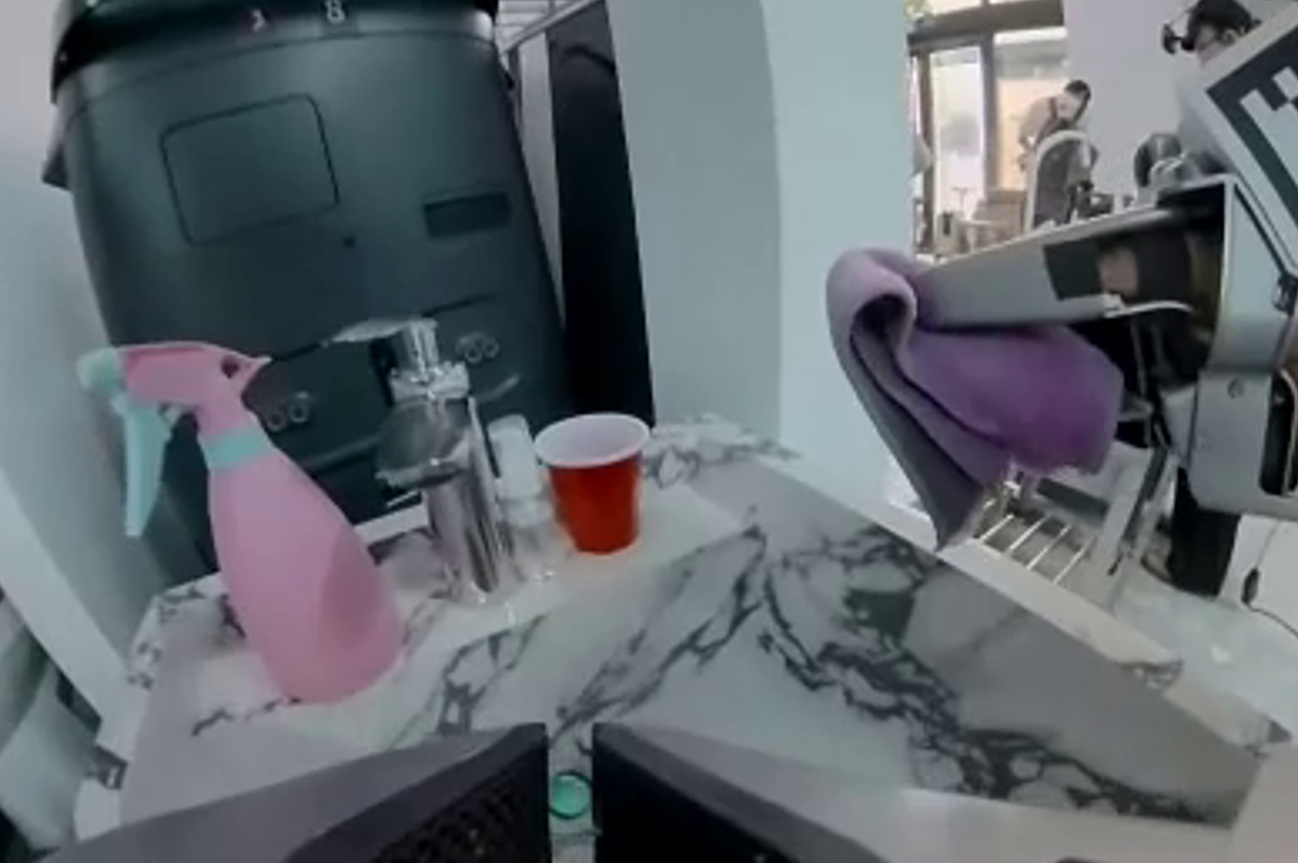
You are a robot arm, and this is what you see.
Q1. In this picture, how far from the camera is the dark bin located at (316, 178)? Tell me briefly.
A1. 16.8in from the camera.

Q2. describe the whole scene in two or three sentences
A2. A white counter with dark marble veining holds a pink spray bottle, a chrome faucet, a clear container and a red cup, with a large dark bin-like object behind them. On the right, a mechanical gripper holds a purple cloth next to a black and white marker. People are visible in a bright room in the background, and two dark gripper jaws show at the bottom edge.

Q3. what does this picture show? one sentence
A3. A marble-patterned countertop with a pink spray bottle, a metal faucet and a red cup on it, while a gripper on the right holds a purple cloth.

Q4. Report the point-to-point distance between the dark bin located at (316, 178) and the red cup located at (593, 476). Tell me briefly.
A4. 16.6in

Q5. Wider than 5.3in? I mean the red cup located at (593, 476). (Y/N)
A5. N.

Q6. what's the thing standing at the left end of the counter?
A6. a pink spray bottle

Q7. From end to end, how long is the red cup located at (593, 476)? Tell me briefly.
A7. Looks like 3.6in.

